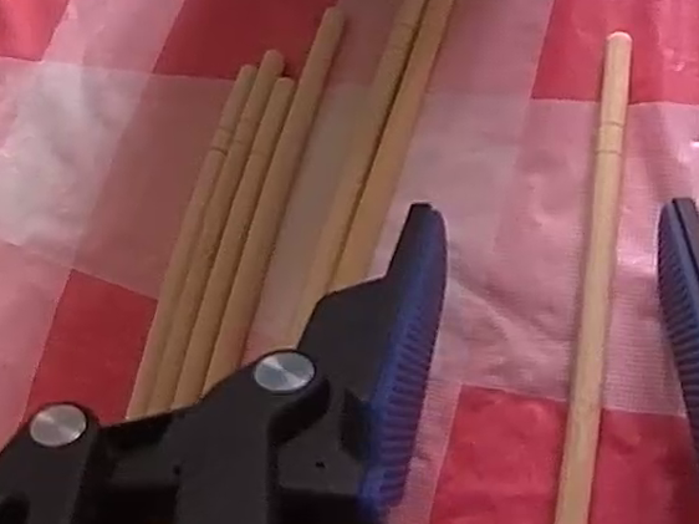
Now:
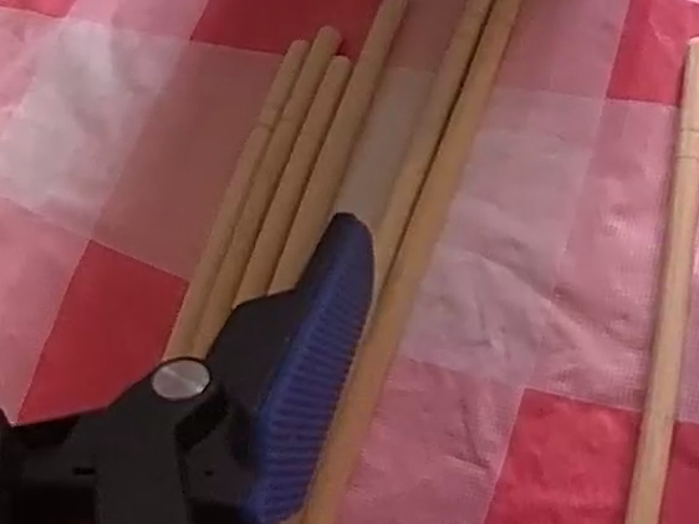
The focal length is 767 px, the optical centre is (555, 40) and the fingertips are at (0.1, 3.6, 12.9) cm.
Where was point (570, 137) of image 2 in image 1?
[497, 137]
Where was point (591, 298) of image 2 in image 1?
[519, 292]
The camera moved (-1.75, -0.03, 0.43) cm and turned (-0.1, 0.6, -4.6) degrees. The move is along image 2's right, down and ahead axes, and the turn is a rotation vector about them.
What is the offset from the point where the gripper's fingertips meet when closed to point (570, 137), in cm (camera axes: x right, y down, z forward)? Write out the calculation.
Match in image 1: (497, 137)
Lens distortion: small
Without the rotation = (497, 137) rotated by (0.1, -0.6, 4.6) degrees = (481, 130)
Shift in x = 481 - 570 = -89 px
Pixels from centre = 481 - 555 = -74 px
Depth = (focal length · move right - pixels from centre · move ahead) / shift = (767 · (-1.75) - (-74) · 0.43) / (-89) = (-1342.25 - (-31.82)) / (-89) = -1310.43 / (-89) = 14.7 cm
Right of the camera = (x - centre x) · depth / focal length = (570 - 555) · 14.7 / 767 = 0.3 cm
Down from the camera = (y - centre y) · depth / focal length = (137 - 40) · 14.7 / 767 = 1.9 cm
From the fingertips = (right, down, depth) - fingertips = (0.3, 1.9, 14.7) - (0.1, 3.6, 12.9) = (0.2, -1.7, 1.8) cm
Between the fingers? no
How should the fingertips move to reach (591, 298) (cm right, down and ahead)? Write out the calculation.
Match in image 1: (519, 292)
Lens distortion: small
Without the rotation = (519, 292) rotated by (0.1, -0.6, 4.6) degrees = (491, 287)
Shift in x = 491 - 591 = -100 px
Pixels from centre = 491 - 555 = -64 px
Depth = (focal length · move right - pixels from centre · move ahead) / shift = (767 · (-1.75) - (-64) · 0.43) / (-100) = (-1342.25 - (-27.52)) / (-100) = -1314.73 / (-100) = 13.1 cm
Right of the camera ≈ 0.7 cm
Down from the camera ≈ 4.6 cm
From the fingertips = (right, down, depth) - fingertips = (0.7, 4.6, 13.1) - (0.1, 3.6, 12.9) = (0.6, 1.0, 0.2) cm
Between the fingers? yes
